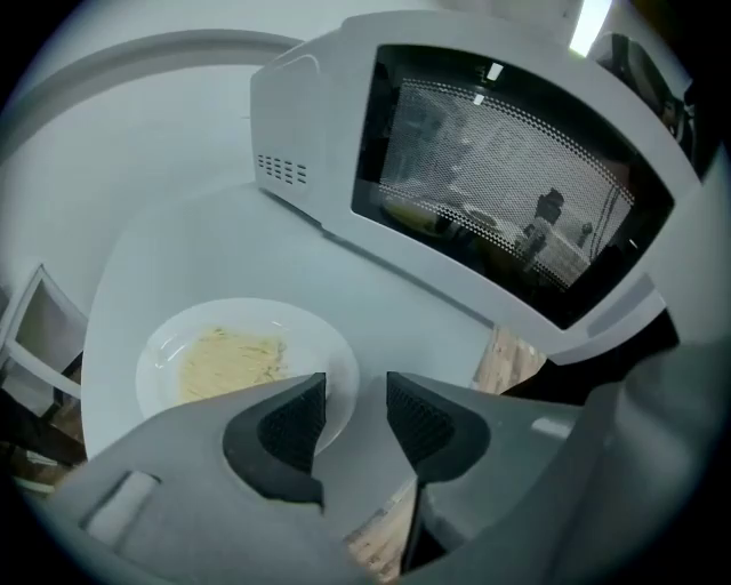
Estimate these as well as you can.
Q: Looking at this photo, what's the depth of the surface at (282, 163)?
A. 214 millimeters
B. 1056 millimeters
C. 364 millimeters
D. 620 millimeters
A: A
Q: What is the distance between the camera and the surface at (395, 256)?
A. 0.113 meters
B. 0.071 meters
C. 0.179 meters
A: C
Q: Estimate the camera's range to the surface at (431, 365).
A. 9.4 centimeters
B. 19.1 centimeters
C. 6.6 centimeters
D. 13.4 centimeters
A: D
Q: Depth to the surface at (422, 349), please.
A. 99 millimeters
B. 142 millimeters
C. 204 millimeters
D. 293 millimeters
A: B
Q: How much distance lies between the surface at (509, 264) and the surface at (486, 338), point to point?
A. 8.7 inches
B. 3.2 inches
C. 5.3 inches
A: B
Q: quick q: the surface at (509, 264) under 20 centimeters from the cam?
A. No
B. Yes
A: B
